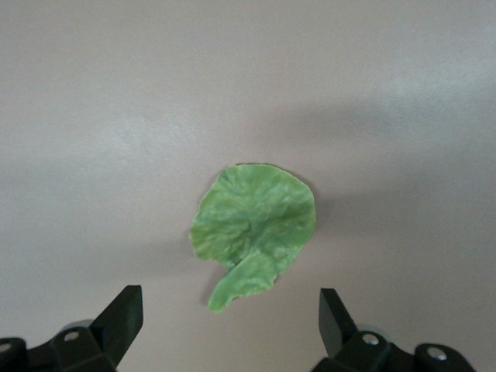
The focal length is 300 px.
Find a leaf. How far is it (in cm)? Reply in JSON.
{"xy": [253, 221], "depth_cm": 26.9}
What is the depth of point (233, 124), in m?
0.26
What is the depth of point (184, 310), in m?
0.29
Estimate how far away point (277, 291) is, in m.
0.29
